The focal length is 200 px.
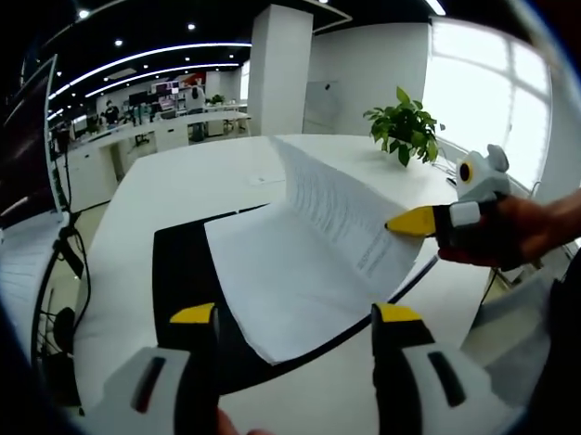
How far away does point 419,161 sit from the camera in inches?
39.62

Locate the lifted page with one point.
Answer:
[343,218]

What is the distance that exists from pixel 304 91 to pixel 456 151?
2354 mm

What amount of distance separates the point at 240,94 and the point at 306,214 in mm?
7322

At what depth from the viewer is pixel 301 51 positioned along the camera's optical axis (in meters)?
2.136

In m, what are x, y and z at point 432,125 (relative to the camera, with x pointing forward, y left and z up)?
(0.669, -0.673, 0.438)

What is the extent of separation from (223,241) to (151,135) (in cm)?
617.9

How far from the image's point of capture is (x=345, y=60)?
2343 millimetres

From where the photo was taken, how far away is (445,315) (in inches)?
8.24

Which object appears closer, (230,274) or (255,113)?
(230,274)

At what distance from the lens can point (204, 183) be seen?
519 millimetres

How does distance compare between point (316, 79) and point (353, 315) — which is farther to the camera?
point (316, 79)

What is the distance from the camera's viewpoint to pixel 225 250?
1.023ft

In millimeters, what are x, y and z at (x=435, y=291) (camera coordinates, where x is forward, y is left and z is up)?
(252, -251, -129)

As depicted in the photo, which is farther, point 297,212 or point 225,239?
point 297,212

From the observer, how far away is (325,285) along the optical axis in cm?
26.1

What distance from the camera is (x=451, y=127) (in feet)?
5.103

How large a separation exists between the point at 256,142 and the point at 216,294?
84.0 centimetres
